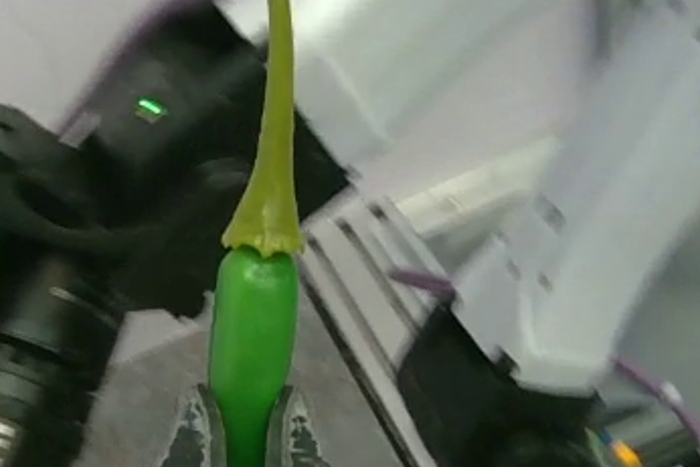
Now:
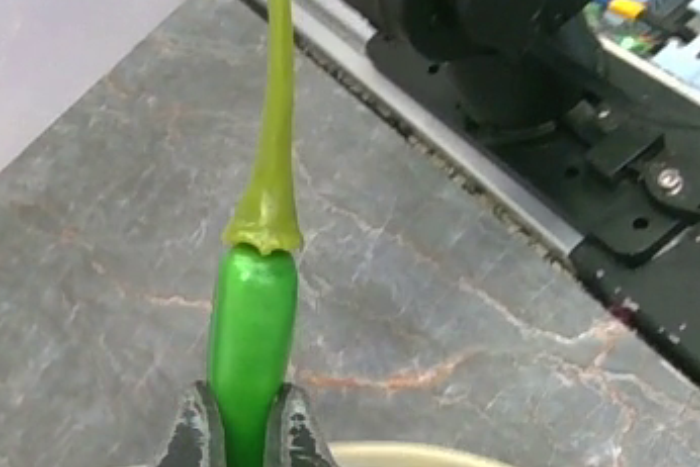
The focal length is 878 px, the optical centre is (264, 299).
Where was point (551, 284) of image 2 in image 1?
out of view
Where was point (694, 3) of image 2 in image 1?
out of view
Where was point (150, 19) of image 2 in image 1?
hidden
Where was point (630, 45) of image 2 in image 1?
out of view
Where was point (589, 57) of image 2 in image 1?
out of view
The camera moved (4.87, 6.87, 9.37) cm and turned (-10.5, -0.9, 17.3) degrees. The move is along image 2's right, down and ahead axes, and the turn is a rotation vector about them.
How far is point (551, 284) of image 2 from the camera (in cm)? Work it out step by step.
In image 1: out of view, so can't triangulate
Depth by eye ≈ 36.4 cm
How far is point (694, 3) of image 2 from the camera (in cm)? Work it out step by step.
In image 1: out of view, so can't triangulate
Depth by eye ≈ 39.4 cm
